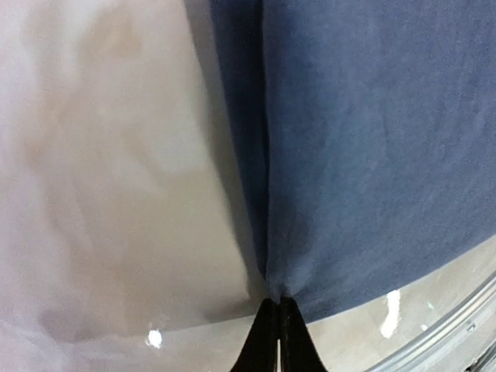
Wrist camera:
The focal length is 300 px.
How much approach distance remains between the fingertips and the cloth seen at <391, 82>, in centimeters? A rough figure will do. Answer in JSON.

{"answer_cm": 2}

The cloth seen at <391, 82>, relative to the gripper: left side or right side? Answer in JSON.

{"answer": "right"}

